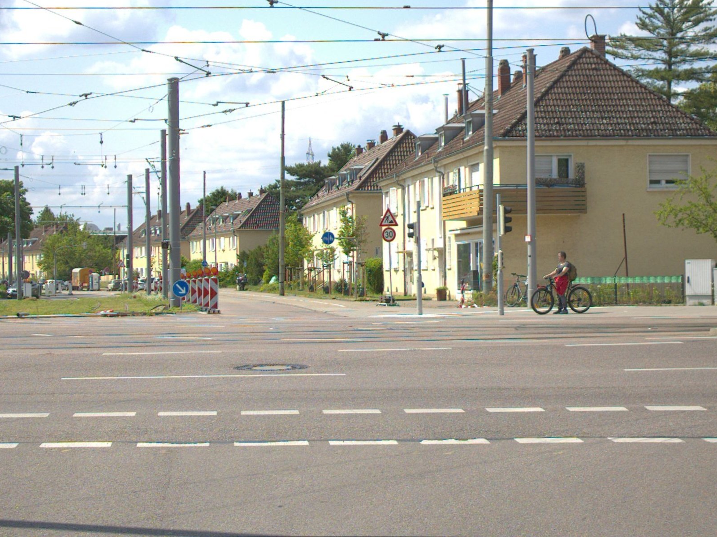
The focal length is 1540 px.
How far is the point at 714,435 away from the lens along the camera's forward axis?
39.4ft

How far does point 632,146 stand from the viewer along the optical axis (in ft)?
196

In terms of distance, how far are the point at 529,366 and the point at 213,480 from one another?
8088 millimetres

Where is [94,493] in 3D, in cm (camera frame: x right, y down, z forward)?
(-159, 135, 924)

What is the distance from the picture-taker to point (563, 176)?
192ft

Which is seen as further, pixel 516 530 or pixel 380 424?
pixel 380 424

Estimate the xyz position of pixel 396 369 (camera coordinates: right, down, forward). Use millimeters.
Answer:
(428, 1125, 17222)

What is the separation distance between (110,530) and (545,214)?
138 feet

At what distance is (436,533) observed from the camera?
8.12 metres

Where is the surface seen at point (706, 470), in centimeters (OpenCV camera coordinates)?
(231, 133, 1025)

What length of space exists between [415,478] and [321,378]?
6.24 meters

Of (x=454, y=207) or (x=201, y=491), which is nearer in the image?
(x=201, y=491)

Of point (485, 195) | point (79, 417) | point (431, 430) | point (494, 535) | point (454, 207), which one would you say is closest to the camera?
point (494, 535)

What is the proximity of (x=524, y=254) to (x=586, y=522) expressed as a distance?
50962 millimetres

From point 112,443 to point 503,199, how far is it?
4339cm

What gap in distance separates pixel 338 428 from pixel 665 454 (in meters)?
2.66

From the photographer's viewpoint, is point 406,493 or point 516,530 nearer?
point 516,530

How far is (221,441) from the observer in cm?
1144

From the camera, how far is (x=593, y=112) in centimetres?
6036

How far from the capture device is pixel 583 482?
9.84 meters

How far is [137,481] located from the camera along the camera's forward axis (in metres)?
9.72

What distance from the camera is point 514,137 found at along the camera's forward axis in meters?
58.8

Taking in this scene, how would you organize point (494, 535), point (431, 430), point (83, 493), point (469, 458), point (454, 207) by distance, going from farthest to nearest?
1. point (454, 207)
2. point (431, 430)
3. point (469, 458)
4. point (83, 493)
5. point (494, 535)
